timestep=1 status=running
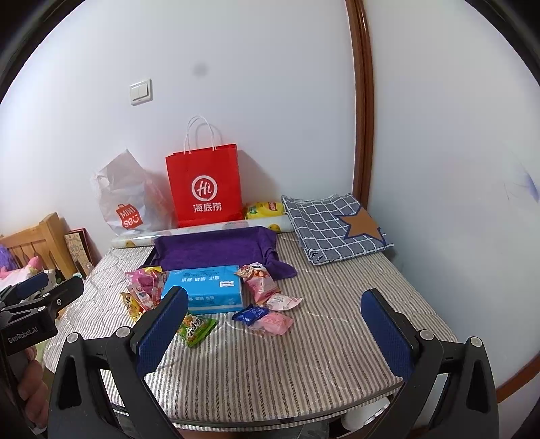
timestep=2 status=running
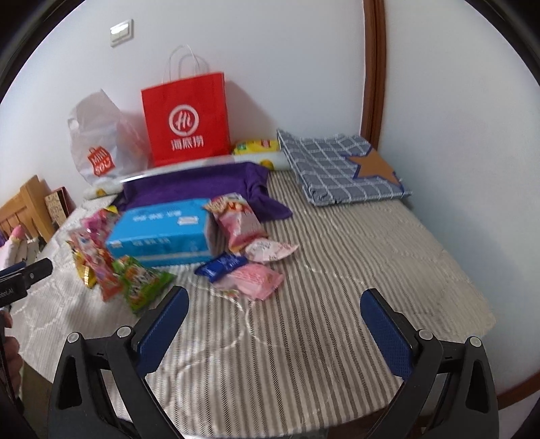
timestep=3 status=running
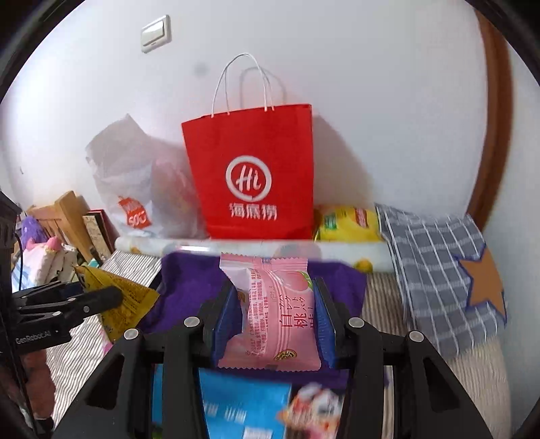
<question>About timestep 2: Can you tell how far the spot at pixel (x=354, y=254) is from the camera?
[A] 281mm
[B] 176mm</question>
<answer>A</answer>
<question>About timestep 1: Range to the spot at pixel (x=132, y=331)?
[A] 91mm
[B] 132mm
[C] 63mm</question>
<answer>C</answer>
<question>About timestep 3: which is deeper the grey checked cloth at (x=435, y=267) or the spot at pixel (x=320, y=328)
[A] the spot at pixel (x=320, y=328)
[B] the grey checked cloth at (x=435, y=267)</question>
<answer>B</answer>
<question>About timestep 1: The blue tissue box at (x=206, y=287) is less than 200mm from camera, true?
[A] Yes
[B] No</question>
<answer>B</answer>
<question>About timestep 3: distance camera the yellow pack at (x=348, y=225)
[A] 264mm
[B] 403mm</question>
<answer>B</answer>
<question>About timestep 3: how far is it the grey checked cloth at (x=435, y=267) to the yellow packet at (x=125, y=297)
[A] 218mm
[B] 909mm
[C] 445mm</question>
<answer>C</answer>
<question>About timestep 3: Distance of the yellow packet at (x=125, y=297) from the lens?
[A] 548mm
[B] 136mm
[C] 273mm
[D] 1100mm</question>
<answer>B</answer>
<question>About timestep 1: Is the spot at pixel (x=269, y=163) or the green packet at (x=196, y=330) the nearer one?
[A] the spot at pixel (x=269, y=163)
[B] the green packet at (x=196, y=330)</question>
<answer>B</answer>
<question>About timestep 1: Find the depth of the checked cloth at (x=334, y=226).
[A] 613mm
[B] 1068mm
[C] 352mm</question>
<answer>A</answer>
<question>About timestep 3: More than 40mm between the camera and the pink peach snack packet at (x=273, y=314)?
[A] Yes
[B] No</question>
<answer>A</answer>
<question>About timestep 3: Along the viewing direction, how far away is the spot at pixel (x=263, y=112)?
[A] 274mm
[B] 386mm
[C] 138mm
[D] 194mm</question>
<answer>A</answer>
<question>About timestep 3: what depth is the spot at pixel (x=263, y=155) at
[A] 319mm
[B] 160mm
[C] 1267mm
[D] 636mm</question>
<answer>A</answer>
